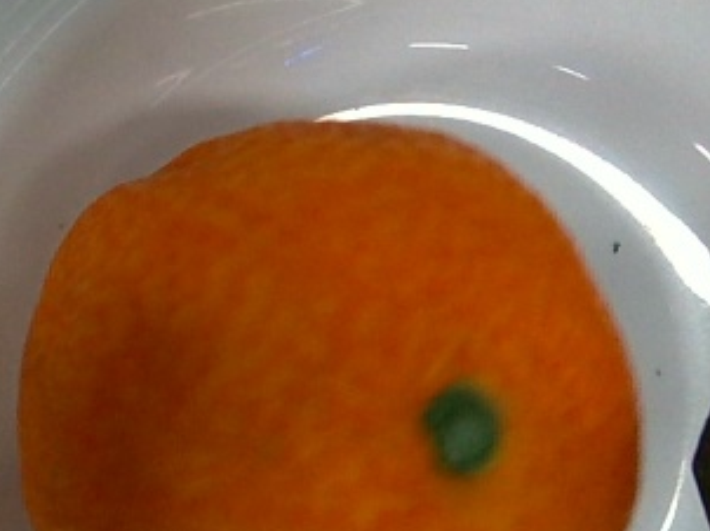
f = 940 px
Give me the direct distance from the point at (83, 428) to the point at (344, 259). Measure in centimeters. -> 3.0 centimeters
Judging from the image, how far is the point at (659, 283) from the orange @ (325, 431), in centimeters? -> 9.5 centimeters
So which is further, the orange @ (325, 431) or the point at (419, 74)? -> The point at (419, 74)
The point at (269, 29) to the point at (106, 276), how far, in centimeters? -> 6.0 centimeters
Looking at this photo, is the point at (344, 259) farther from the camera than the point at (659, 283)? (yes/no) -> No
